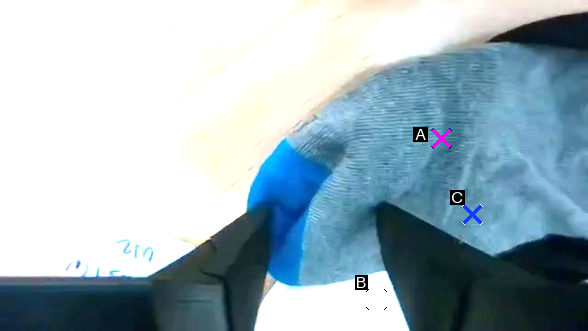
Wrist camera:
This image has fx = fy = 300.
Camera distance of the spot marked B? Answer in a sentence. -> It's roughly 5.0 in from the lens.
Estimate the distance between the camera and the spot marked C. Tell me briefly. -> Estimated at 4.4 in.
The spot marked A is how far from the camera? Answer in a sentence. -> It's 4.0 in away.
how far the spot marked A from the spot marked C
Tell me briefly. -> Roughly 1.3 in in a straight line.
